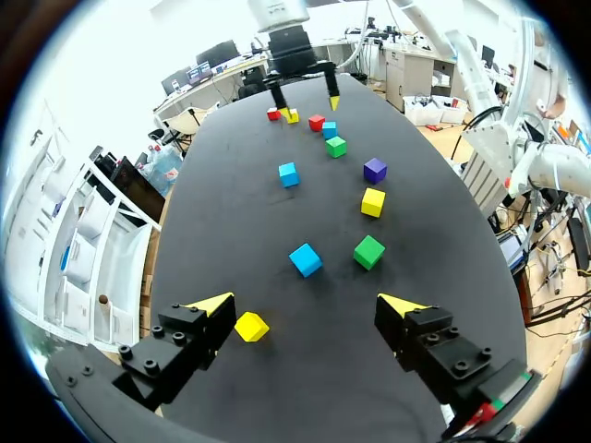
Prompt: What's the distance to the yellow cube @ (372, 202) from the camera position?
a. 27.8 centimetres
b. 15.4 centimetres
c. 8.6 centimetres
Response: a

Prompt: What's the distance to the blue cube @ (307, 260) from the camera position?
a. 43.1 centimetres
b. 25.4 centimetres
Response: b

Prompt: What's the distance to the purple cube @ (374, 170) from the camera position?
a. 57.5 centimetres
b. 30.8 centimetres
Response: b

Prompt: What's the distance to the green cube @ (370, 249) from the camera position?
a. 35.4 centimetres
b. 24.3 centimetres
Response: b

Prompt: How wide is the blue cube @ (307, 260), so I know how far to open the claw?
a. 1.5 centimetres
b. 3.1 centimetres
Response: b

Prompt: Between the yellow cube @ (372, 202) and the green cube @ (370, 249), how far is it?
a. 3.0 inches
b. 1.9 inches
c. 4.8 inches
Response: a

